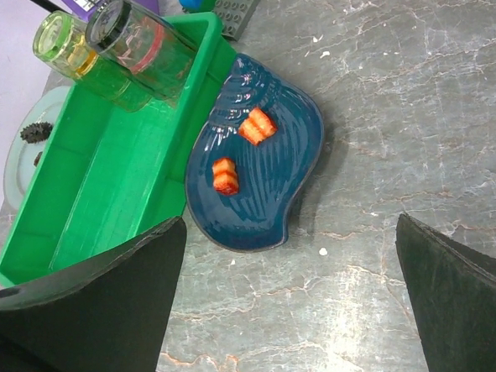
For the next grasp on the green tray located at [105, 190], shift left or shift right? left
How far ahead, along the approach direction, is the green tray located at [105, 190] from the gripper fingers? ~22.6 centimetres
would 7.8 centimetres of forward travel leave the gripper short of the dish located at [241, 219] yes
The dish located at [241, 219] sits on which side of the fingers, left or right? left
